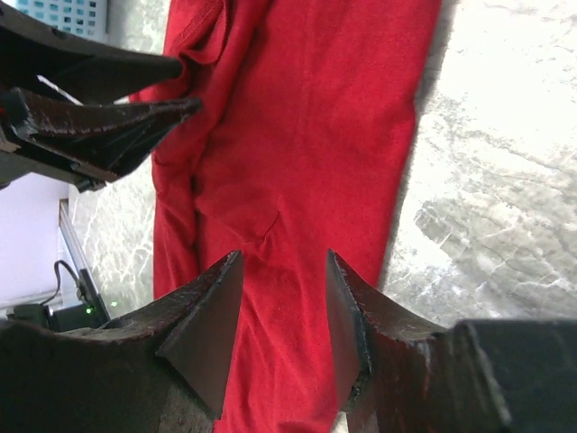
The Euclidean distance from the gripper fingertips to the red cloth at (283, 175) is 8.8 cm.
